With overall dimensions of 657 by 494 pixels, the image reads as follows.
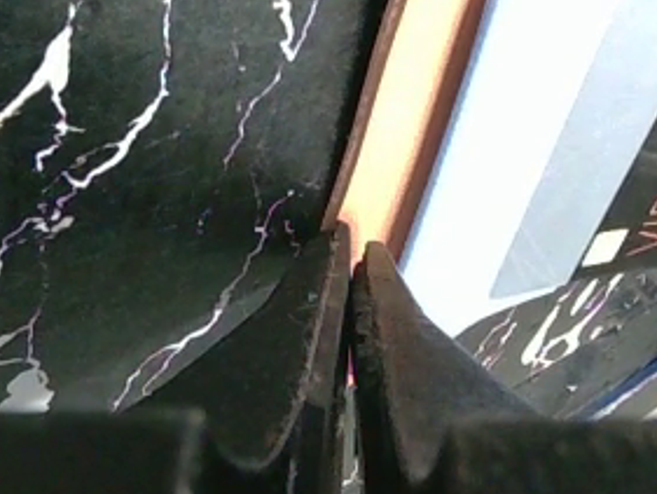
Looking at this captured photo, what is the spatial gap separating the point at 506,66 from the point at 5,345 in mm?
78

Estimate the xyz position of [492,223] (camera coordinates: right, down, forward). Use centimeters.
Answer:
(2.9, -0.4, 16.2)

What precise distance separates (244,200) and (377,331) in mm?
37

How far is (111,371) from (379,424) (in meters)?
0.072

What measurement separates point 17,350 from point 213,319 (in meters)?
0.034

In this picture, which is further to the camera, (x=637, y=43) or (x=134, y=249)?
(x=637, y=43)

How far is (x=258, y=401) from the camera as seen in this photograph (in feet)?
0.269

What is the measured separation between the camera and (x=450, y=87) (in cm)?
13.4

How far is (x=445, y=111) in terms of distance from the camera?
0.137m

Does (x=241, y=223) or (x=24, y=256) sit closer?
(x=24, y=256)

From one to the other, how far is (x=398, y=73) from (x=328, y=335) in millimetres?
41

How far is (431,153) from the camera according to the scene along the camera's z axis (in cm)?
14.3

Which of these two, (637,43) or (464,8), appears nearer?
(464,8)

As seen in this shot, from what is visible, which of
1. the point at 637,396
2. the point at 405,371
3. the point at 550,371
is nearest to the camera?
the point at 405,371

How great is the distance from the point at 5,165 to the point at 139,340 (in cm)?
4.6

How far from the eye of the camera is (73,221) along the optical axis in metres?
0.111

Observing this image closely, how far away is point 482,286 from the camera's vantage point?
0.585 feet

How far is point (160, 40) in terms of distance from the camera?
0.099 metres

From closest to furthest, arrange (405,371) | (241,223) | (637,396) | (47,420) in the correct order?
(47,420) < (405,371) < (241,223) < (637,396)

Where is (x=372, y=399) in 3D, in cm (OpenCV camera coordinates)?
(0.4, 1.4, 8.9)

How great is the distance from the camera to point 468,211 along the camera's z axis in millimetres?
154

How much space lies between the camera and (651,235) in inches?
8.32

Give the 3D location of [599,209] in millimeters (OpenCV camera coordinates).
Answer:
(55, -8, 185)
